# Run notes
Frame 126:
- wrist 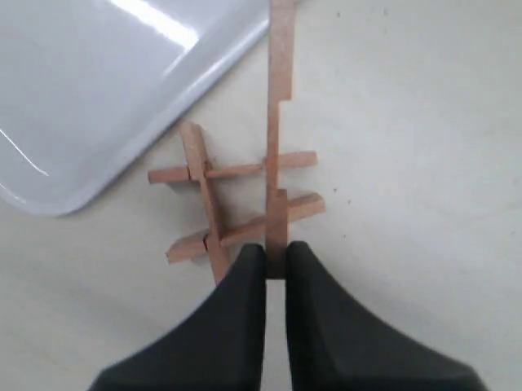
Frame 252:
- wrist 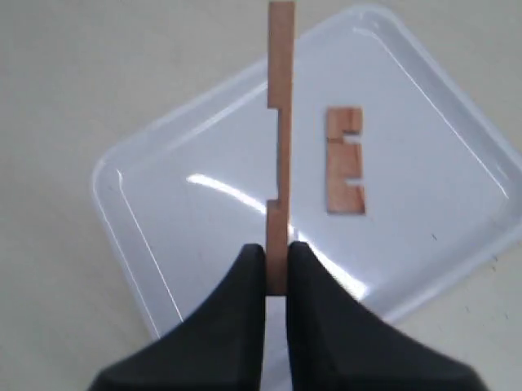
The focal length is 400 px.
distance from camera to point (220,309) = 8.0 cm
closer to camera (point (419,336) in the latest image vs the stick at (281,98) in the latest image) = The stick at (281,98) in the latest image
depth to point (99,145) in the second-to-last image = 20.2 cm
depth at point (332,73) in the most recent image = 30.6 cm
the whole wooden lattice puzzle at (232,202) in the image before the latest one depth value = 20.6 cm
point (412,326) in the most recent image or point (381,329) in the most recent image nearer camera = Point (381,329) in the most recent image
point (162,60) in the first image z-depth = 19.8 cm
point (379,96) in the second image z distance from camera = 29.7 cm
